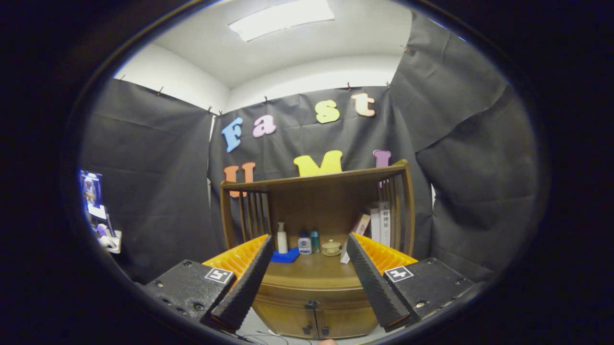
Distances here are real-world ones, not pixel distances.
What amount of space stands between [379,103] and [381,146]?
490mm

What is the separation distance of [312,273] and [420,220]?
826mm

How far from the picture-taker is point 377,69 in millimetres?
1478

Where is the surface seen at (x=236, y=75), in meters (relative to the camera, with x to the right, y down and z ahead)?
(-1.348, -2.062, 1.947)

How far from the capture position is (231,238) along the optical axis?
1.357ft

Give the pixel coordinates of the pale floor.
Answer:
[268, 336]

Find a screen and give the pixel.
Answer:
[93,196]

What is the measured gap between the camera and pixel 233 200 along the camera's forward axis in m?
1.083

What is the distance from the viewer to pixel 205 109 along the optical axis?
47.96 inches

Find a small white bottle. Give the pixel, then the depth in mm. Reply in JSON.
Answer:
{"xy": [303, 244], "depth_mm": 641}

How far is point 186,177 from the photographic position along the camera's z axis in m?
0.962

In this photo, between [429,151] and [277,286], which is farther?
[429,151]

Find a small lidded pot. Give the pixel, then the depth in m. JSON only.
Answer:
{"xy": [331, 248], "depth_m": 0.578}

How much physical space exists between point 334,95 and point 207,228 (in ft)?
5.822

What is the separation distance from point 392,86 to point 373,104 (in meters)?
0.347

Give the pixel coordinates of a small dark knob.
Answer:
[312, 303]

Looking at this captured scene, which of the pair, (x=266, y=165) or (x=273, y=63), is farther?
(x=273, y=63)

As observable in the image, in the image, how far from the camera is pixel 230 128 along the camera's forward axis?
1.323 meters

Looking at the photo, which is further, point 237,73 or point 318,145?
point 237,73

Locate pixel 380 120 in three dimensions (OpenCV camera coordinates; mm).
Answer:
(547, -494, 1063)

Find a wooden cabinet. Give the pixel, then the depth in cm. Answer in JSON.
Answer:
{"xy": [312, 282], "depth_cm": 36.9}

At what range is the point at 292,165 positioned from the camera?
3.641ft

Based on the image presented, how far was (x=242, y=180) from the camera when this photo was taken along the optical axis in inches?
44.91
